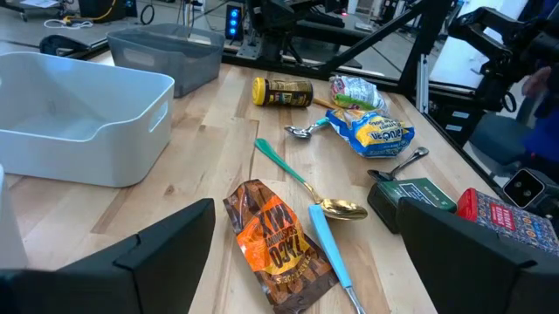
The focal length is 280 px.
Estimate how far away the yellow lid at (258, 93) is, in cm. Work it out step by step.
True size ≈ 4.8 cm
Opposite edges: (258, 78), (258, 105)
Apparent size = 105 - 78 = 27 px
Depth = focal length · true size / apparent size = 280 · 4.8 / 27 = 49.8 cm
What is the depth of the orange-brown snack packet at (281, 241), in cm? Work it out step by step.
True size ≈ 5.7 cm
Opposite edges: (247, 260), (302, 231)
Apparent size = √((302 - 247)² + (260 - 231)²) = 62 px
Depth = focal length · true size / apparent size = 280 · 5.7 / 62 = 25.7 cm
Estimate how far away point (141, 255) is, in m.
0.06
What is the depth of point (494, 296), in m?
0.07
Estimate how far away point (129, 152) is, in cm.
26.9
